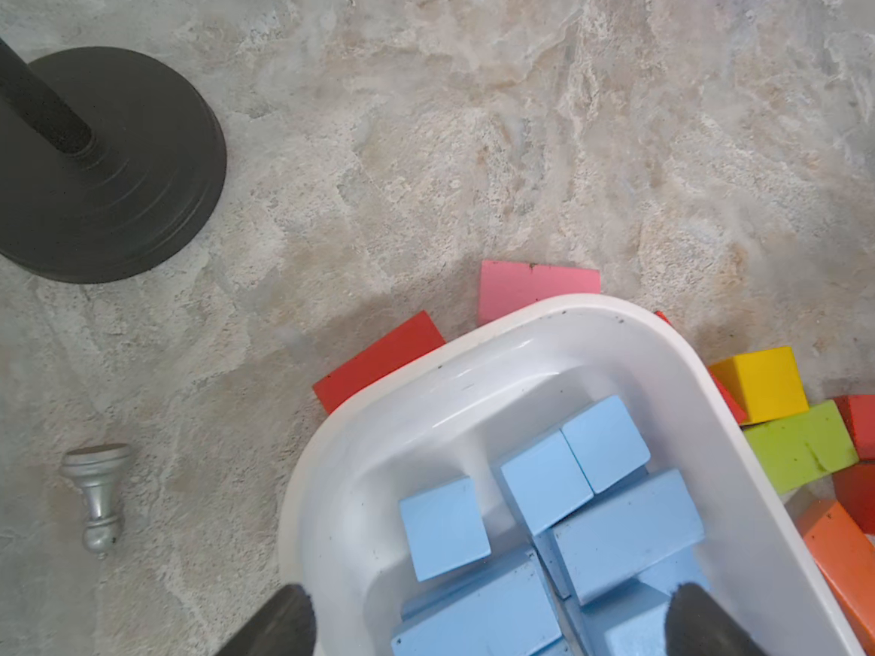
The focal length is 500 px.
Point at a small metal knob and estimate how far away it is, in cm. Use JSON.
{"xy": [95, 466], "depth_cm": 19.3}
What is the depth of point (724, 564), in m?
0.215
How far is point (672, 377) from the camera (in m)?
0.202
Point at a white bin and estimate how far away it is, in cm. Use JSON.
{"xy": [461, 407], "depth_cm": 23.3}
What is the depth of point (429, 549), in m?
0.192
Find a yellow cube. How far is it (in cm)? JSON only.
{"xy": [757, 375], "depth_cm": 23.2}
